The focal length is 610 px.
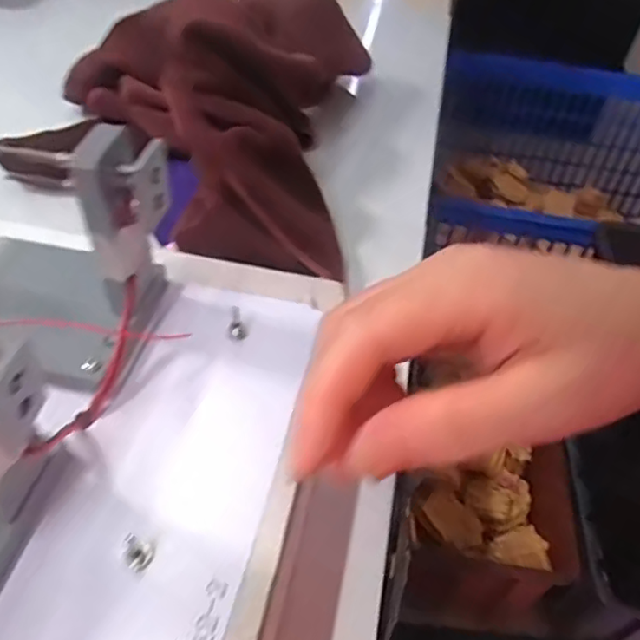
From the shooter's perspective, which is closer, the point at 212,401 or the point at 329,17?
the point at 212,401

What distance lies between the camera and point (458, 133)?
62.64 inches

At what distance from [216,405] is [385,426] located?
94 millimetres

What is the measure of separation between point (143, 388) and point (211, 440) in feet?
0.125

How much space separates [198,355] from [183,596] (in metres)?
0.099

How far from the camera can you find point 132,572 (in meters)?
0.196

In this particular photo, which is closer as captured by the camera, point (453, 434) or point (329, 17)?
point (453, 434)

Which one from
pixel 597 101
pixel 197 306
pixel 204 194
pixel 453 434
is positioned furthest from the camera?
pixel 597 101

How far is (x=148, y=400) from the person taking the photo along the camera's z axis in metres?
0.244

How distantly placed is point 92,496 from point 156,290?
4.07 inches

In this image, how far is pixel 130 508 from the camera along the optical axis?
0.210 meters

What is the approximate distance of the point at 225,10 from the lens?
0.394m

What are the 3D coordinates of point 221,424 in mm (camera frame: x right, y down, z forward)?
(-38, 41, 238)

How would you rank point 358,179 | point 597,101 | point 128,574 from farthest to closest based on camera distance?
1. point 597,101
2. point 358,179
3. point 128,574

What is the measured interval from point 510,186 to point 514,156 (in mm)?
79

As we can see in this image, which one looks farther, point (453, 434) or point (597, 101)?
point (597, 101)

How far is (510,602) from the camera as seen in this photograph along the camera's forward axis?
844 millimetres

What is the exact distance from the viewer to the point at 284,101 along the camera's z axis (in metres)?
0.441

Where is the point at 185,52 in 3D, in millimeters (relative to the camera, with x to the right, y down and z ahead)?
(-83, -164, 383)

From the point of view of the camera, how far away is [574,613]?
2.705ft

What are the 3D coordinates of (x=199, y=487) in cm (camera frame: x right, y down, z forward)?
(-4.3, 6.0, 21.7)

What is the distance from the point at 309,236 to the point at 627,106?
4.506 feet

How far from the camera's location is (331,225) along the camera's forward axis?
1.330ft
